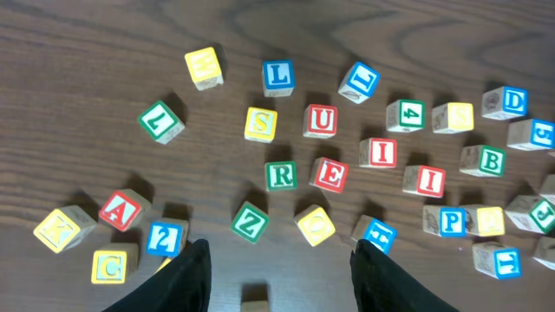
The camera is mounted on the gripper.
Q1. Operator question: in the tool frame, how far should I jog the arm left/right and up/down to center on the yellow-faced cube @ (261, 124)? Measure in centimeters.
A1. left by 1.8 cm, then down by 2.5 cm

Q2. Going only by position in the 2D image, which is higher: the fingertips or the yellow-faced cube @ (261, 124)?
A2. the yellow-faced cube @ (261, 124)

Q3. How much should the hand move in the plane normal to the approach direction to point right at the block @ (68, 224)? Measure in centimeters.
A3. left by 19.6 cm, then down by 9.9 cm

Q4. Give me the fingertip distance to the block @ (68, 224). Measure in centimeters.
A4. 25.7 cm

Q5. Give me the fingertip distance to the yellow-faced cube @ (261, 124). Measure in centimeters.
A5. 20.3 cm

